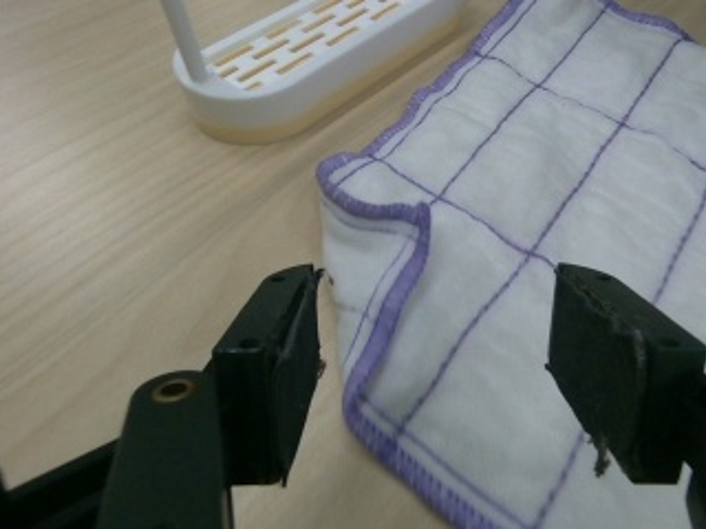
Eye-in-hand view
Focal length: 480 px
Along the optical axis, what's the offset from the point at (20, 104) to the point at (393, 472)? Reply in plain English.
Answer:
Around -4.3 inches, I think.
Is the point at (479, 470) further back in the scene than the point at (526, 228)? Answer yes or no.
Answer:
no
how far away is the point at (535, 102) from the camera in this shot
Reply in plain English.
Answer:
Roughly 8.7 inches from the viewpoint.
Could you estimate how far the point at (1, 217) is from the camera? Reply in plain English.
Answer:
8.0 inches.
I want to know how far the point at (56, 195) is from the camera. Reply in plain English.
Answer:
The camera is 8.2 inches from the point at (56, 195).
